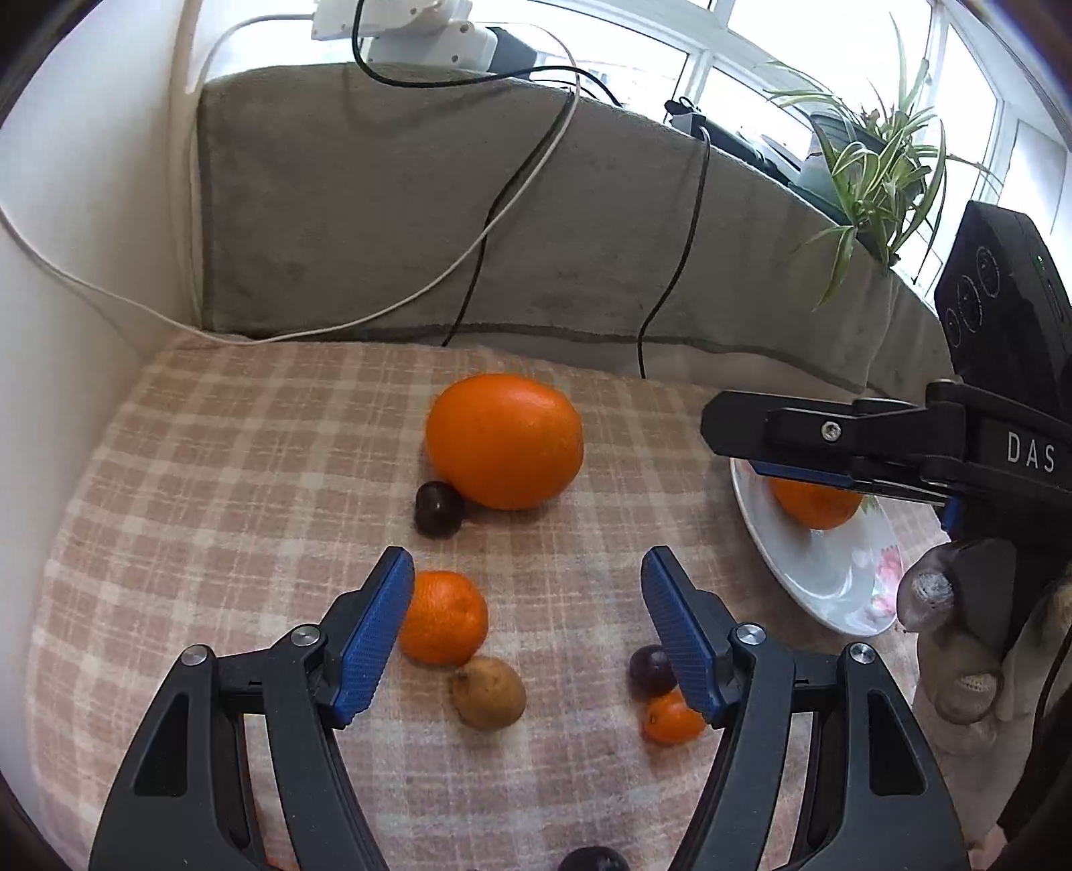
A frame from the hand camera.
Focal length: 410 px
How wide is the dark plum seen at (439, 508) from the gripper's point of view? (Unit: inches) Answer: Approximately 1in.
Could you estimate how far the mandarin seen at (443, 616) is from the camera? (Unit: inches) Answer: Approximately 5in.
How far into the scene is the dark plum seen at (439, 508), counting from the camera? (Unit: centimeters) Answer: Approximately 18cm.
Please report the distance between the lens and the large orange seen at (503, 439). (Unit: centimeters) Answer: Approximately 17cm.
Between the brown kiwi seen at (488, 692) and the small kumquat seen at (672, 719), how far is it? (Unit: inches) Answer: Approximately 3in.
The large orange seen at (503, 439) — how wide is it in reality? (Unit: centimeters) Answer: Approximately 7cm.
